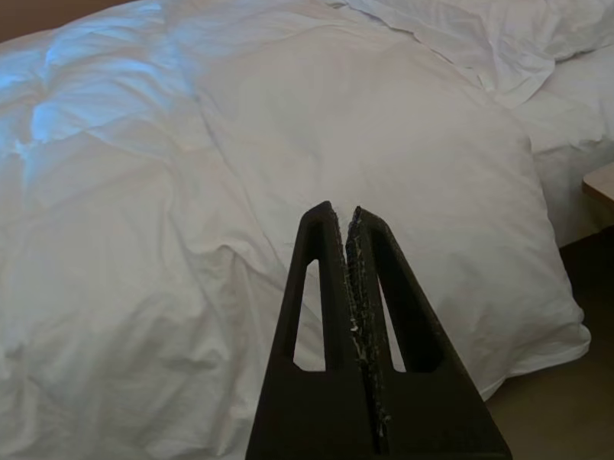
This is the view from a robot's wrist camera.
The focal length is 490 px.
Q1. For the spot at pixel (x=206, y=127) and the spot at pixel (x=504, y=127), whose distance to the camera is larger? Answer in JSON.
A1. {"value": "spot at pixel (x=206, y=127)"}

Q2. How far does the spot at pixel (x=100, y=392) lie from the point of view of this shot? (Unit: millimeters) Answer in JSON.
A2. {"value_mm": 677}

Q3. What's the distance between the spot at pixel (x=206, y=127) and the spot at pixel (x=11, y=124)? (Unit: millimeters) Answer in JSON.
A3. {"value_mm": 596}

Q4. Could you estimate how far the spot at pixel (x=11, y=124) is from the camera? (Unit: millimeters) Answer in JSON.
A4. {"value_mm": 1191}

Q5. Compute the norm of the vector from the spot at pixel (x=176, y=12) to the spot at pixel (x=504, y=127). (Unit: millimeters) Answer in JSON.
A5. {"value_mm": 1228}

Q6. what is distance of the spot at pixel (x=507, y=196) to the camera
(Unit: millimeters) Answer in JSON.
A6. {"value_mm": 678}

